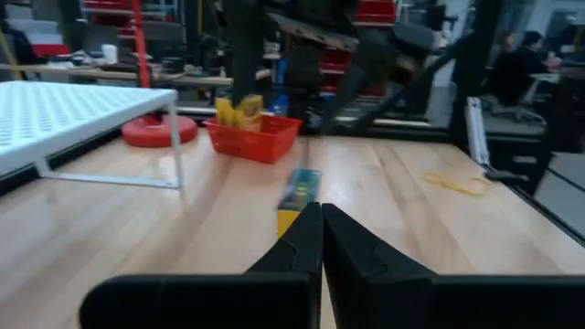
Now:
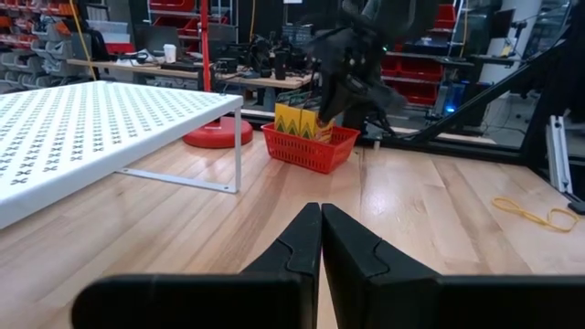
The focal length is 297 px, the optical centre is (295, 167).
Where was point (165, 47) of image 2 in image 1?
[104, 47]
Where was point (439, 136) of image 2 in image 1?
[376, 122]
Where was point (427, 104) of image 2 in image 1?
[376, 96]
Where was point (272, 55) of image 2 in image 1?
[221, 53]
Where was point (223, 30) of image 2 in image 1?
[168, 29]
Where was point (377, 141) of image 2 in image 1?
[320, 129]
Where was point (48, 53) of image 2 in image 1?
out of view
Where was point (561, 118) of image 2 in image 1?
[477, 99]
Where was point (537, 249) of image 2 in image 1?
[455, 213]
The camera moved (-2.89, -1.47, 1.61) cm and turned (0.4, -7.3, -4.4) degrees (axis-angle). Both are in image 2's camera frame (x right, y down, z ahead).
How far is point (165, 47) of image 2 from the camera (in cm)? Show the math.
In image 1: (104, 47)
Lens distortion: small
Corrected for the turn = (104, 47) rotated by (-0.4, 7.3, 4.4) degrees = (163, 45)
Parallax in x = 163 - 165 = -2 px, too small to triangulate
Depth by eye ≈ 222.5 cm
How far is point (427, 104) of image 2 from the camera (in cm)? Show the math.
In image 1: (376, 96)
Lens distortion: small
Corrected for the turn = (376, 96) rotated by (-0.4, 7.3, 4.4) degrees = (424, 103)
Parallax in x = 424 - 427 = -3 px, too small to triangulate
Depth by eye ≈ 354.8 cm
